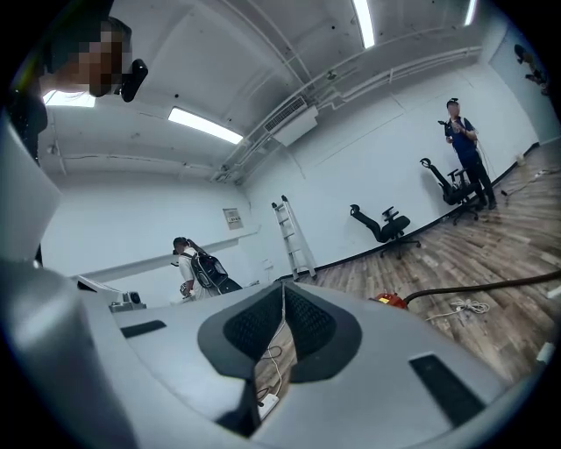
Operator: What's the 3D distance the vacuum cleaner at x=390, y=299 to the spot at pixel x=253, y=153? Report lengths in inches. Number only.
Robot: 136.1
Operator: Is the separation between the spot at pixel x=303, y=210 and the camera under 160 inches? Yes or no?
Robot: Yes.
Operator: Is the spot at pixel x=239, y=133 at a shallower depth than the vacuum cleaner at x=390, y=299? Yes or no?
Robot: No.
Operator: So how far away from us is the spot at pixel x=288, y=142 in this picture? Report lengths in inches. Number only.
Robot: 107.7
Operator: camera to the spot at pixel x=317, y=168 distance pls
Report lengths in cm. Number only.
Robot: 274.8
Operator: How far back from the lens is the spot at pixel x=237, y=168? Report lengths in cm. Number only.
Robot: 322.3
